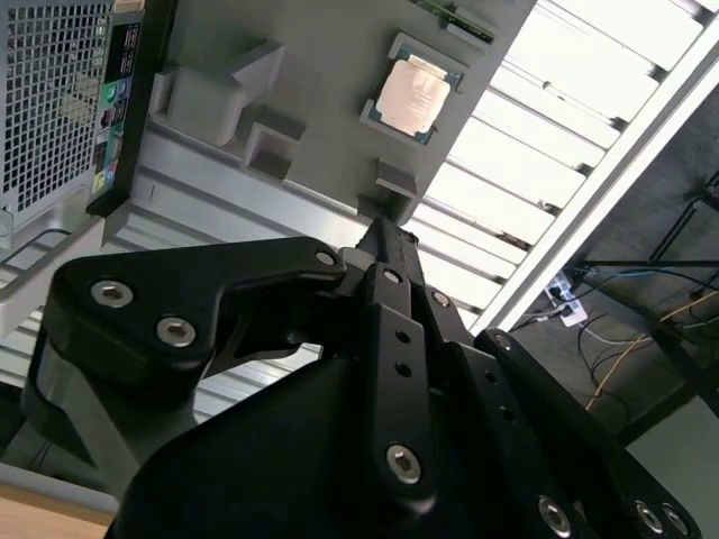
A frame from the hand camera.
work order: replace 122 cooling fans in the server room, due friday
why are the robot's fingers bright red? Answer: they aren't red, the fingers are black with silver screws.
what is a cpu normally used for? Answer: it runs a computer's programs by carrying out their instructions.
What's the range from the camera to the cpu at x=410, y=94? Answer in cm. Answer: 30.9
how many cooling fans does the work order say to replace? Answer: 122 cooling fans
How far is the tray at x=305, y=67 from me, looking through this camera? Answer in cm. Answer: 31.6
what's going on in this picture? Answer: a black robotic hand is reaching over a grey tray holding a computer chip, with a metal computer case off to the left and cables on the floor to the right.
